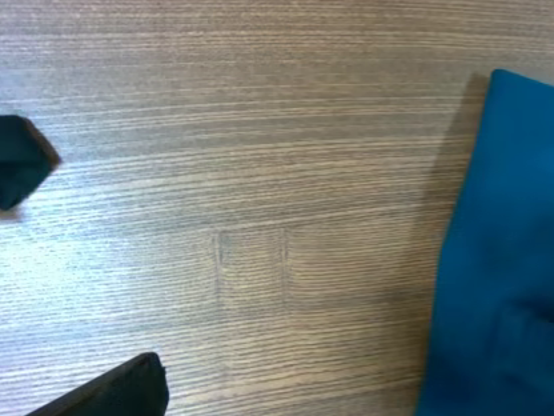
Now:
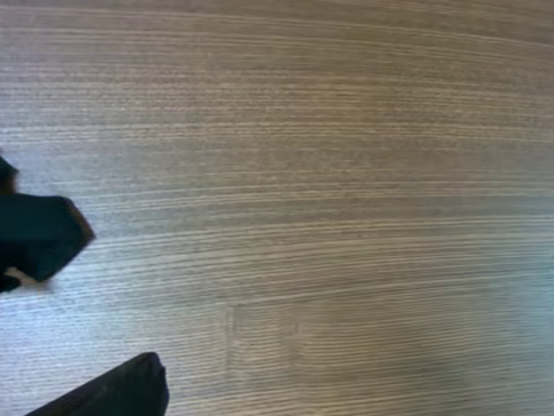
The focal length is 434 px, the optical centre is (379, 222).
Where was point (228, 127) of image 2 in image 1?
[200, 37]
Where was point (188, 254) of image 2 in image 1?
[165, 177]
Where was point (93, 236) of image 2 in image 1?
[59, 160]
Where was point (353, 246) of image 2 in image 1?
[344, 167]
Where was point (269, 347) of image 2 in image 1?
[259, 274]
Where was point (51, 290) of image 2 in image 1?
[18, 218]
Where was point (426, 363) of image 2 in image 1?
[424, 288]
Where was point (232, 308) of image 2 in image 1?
[217, 235]
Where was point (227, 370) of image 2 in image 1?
[216, 298]
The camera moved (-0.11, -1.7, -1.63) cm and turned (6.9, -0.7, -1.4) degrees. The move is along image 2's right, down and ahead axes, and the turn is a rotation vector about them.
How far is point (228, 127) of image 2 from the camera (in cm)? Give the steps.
Match in image 1: (200, 37)
Lens distortion: small
With the camera's turn undone = (200, 37) rotated by (-6.9, 0.7, 1.4) degrees = (217, 93)
Parallax in y = 93 - 127 = -34 px
Pixels from centre = 93 - 222 = -129 px
Depth = (focal length * move down - pixels from centre * move ahead) / parallax = (434 * (-1.7) - (-129) * (-1.63)) / (-34) = (-737.8 - 210.27) / (-34) = -948.07 / (-34) = 27.9 cm
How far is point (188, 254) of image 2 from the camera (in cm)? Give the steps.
Match in image 1: (165, 177)
Lens distortion: small
With the camera's turn undone = (165, 177) rotated by (-6.9, 0.7, 1.4) degrees = (173, 224)
Parallax in y = 224 - 254 = -30 px
Pixels from centre = 224 - 222 = 2 px
Depth = (focal length * move down - pixels from centre * move ahead) / parallax = (434 * (-1.7) - 2 * (-1.63)) / (-30) = (-737.8 - (-3.26)) / (-30) = -734.54 / (-30) = 24.5 cm
